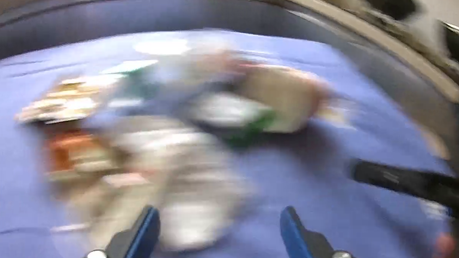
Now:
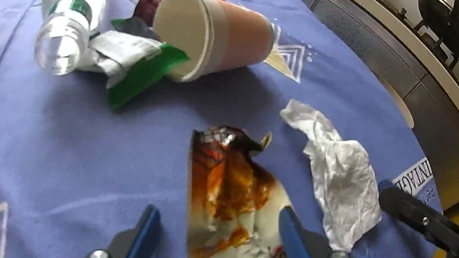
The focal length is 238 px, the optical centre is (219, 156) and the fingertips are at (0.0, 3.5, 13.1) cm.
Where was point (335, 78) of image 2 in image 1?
[376, 125]
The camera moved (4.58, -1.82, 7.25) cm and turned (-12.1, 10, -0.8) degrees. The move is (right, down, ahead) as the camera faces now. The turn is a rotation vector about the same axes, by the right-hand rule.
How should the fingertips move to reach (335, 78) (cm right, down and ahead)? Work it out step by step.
Match in image 1: (376, 125)
Lens distortion: too large to triangulate
Depth: about 26.9 cm
Right of the camera: about 15.1 cm
Down from the camera: about -10.2 cm
Offset = (right, down, depth) - fingertips = (15.1, -10.2, 26.9) - (0.0, 3.5, 13.1) = (15.1, -13.7, 13.8) cm
Between the fingers? no
